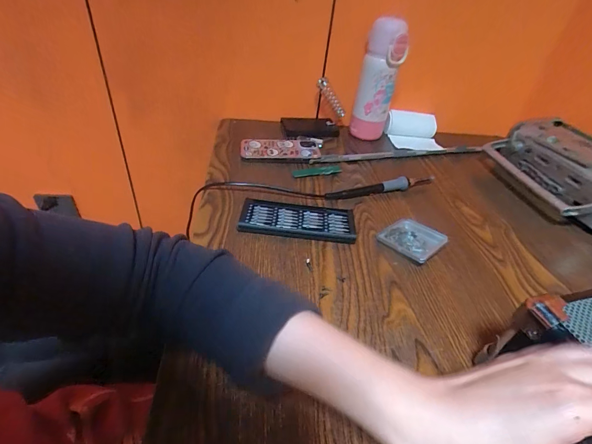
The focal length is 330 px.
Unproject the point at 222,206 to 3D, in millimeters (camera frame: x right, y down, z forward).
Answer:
(-103, -22, 459)

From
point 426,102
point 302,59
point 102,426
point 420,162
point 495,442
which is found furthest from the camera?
point 426,102

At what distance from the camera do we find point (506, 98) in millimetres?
705

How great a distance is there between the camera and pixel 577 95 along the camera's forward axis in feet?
2.33

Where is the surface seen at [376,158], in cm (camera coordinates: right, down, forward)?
(14.9, -11.6, 60.1)

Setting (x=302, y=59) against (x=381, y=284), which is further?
(x=302, y=59)

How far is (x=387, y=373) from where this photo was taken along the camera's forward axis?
0.622 feet

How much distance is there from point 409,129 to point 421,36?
0.18 meters

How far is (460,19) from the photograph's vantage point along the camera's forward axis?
0.50 metres

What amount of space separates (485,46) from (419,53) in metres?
0.15

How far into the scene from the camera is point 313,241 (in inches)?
16.70

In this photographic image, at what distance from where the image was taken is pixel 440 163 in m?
0.62

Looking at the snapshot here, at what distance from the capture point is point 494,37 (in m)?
0.57

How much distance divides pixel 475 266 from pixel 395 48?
34.0cm

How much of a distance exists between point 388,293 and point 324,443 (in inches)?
6.67

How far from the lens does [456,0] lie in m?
0.46

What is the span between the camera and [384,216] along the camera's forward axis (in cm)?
48.2

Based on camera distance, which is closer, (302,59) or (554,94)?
(302,59)

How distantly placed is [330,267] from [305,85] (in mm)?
409

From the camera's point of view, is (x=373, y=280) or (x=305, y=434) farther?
(x=373, y=280)

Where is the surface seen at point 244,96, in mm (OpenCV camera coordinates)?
(-115, -283, 734)

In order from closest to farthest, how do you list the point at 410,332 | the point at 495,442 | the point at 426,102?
the point at 495,442 → the point at 410,332 → the point at 426,102

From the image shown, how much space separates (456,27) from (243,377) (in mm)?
576
